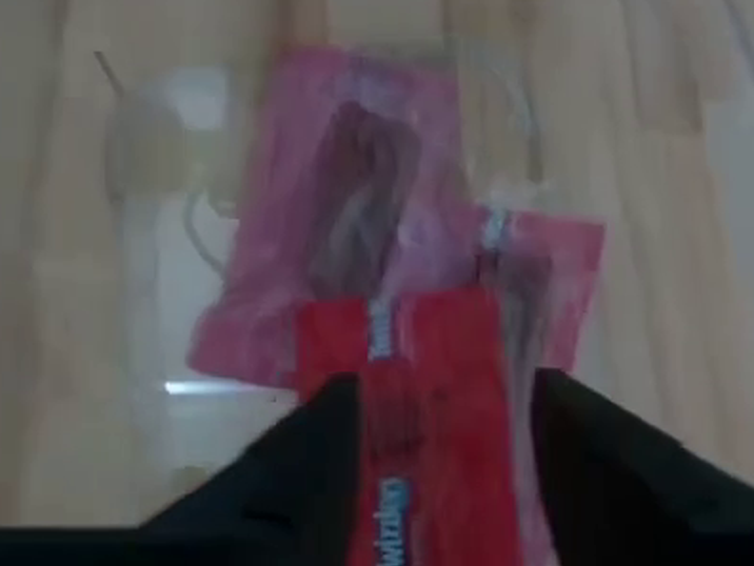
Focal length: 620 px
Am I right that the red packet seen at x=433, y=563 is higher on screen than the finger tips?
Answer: No.
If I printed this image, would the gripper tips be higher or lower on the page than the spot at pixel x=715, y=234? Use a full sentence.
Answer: The gripper tips are lower in the image.
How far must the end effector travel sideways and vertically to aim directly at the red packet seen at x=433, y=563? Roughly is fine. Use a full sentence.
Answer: For the TCP to aim directly at the red packet seen at x=433, y=563, the required in-plane correction is 1 centimeter right and 7 centimeters down.
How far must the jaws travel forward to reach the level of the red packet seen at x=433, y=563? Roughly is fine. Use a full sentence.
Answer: To be level with the red packet seen at x=433, y=563, the gripper must still advance 3 centimeters.
